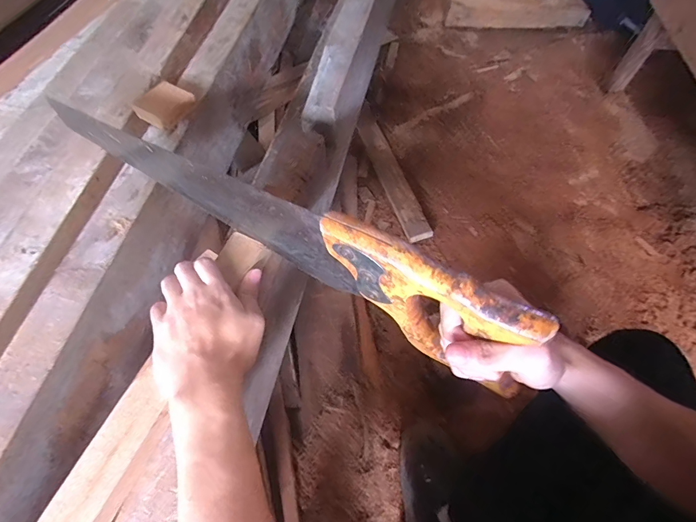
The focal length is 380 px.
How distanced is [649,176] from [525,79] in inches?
19.51

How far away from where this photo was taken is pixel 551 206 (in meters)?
0.937

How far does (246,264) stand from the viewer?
368mm

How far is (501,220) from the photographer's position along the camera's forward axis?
92.2 centimetres

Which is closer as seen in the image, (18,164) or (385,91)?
(18,164)

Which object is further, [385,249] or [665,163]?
[665,163]

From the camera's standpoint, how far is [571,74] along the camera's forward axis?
1.242 meters

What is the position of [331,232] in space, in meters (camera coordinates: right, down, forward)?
(-0.012, -0.021, 0.274)

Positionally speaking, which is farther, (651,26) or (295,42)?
(295,42)

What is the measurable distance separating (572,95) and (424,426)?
1.108m

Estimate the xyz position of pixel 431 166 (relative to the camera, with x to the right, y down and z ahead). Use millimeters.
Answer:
(224, -253, 1016)

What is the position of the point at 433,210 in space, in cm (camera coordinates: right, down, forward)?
(21.2, -12.4, 94.2)

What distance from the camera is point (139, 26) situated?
0.653m

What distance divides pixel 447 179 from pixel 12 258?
2.907 feet

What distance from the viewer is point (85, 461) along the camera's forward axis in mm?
287

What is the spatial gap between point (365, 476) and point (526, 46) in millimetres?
1437

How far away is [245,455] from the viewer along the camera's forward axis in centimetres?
25.4

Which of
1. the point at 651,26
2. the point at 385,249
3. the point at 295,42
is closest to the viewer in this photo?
the point at 385,249

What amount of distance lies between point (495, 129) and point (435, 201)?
339 millimetres

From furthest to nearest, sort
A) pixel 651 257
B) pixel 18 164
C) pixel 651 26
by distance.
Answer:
pixel 651 26
pixel 651 257
pixel 18 164

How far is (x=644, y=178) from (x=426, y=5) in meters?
0.896

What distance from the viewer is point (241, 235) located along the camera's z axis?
38.9 centimetres

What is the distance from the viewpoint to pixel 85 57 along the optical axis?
0.593 meters
